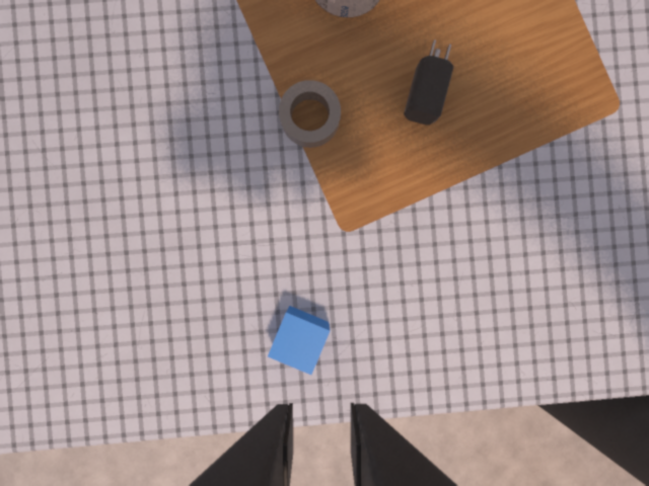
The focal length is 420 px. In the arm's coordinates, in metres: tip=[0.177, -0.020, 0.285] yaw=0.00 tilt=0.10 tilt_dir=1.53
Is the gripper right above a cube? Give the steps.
Cube: pixel (299, 340)
Where the gripper would land: (320, 310)
Gap right in the picture ≈ -0.016 m
Gap up in the picture ≈ -0.017 m
Picture right, in the arm's axes = (cos(yaw), sin(yaw)) = (cos(0.00), sin(0.00)) = (1.000, 0.000)
Picture up, in the arm's axes = (-sin(yaw), cos(yaw)) = (0.000, 1.000)
Move = gap right × picture right + gap up × picture up = -0.016 × (1.000, 0.000) + (-0.017) × (0.000, 1.000) = (-0.016, -0.017) m
Goal = tip + move = (0.177, -0.020) + (-0.016, -0.017) = (0.161, -0.037) m
Length of the move = √((-0.016)² + (-0.017)²) = 0.023 m
Lined up (within 0.02 m)? 0.023 ≥ 0.02, so no
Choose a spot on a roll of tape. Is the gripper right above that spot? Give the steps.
Roll of tape: pixel (306, 94)
Where the gripper would land: (320, 310)
Gap right in the picture ≈ -0.010 m
Gap up in the picture ≈ 0.180 m
Picture right, in the arm's axes = (cos(yaw), sin(yaw)) = (cos(0.00), sin(0.00)) = (1.000, 0.000)
Picture up, in the arm's axes = (-sin(yaw), cos(yaw)) = (0.000, 1.000)
Move = gap right × picture right + gap up × picture up = -0.010 × (1.000, 0.000) + 0.180 × (0.000, 1.000) = (-0.010, 0.180) m
Goal = tip + move = (0.177, -0.020) + (-0.010, 0.180) = (0.167, 0.160) m
Length of the move = √((-0.010)² + 0.180²) = 0.180 m
Lined up (within 0.02 m)? 0.180 ≥ 0.02, so no
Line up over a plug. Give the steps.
Plug: pixel (429, 88)
Where the gripper would land: (320, 310)
Gap right in the picture ≈ 0.086 m
Gap up in the picture ≈ 0.177 m
Picture right, in the arm's axes = (cos(yaw), sin(yaw)) = (cos(0.00), sin(0.00)) = (1.000, 0.000)
Picture up, in the arm's axes = (-sin(yaw), cos(yaw)) = (0.000, 1.000)
Move = gap right × picture right + gap up × picture up = 0.086 × (1.000, 0.000) + 0.177 × (0.000, 1.000) = (0.086, 0.177) m
Goal = tip + move = (0.177, -0.020) + (0.086, 0.177) = (0.263, 0.157) m
Length of the move = √(0.086² + 0.177²) = 0.197 m
Lined up to begin with (within 0.02 m)? 0.197 ≥ 0.02, so no
